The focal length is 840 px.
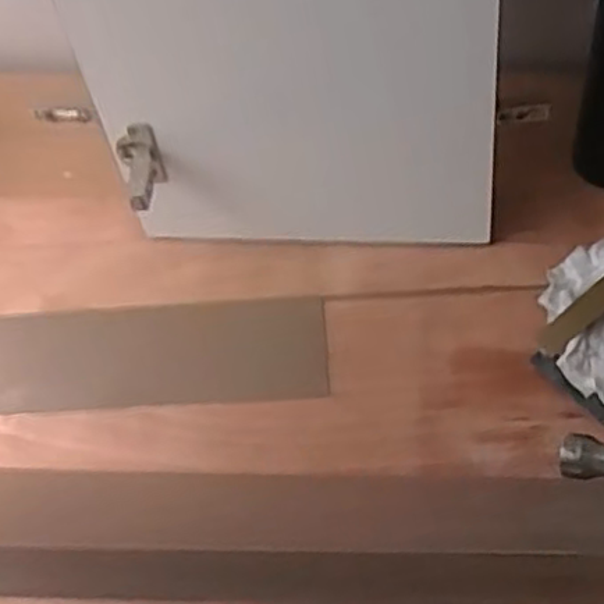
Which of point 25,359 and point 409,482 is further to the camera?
point 25,359

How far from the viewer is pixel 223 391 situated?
0.813 meters

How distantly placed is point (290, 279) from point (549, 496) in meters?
0.341

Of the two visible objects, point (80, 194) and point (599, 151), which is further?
point (80, 194)

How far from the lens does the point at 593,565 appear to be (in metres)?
0.404

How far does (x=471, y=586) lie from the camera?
0.419 m

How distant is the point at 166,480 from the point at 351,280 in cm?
26.4

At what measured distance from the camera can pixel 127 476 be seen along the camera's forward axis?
2.563 feet

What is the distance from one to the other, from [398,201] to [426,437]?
0.236 meters

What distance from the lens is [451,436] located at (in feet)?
2.450

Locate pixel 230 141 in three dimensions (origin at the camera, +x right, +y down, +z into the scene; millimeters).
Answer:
(-58, -139, 817)

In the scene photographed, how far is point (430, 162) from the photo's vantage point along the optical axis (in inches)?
32.15

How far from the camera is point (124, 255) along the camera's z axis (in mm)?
903

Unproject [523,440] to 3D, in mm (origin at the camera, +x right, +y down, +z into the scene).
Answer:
(199, 123, 733)

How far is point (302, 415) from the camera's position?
785mm

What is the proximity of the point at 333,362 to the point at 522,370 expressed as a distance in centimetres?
17.7

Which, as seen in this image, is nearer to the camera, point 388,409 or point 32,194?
point 388,409

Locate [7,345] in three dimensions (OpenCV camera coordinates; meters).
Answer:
(-0.273, 0.048, 0.875)

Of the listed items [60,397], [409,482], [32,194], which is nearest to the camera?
[409,482]

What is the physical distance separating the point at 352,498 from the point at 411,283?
23.0cm

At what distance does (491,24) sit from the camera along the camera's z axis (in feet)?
2.414

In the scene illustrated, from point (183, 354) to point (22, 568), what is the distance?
1.291ft

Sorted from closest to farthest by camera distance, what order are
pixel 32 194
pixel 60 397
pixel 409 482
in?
pixel 409 482, pixel 60 397, pixel 32 194
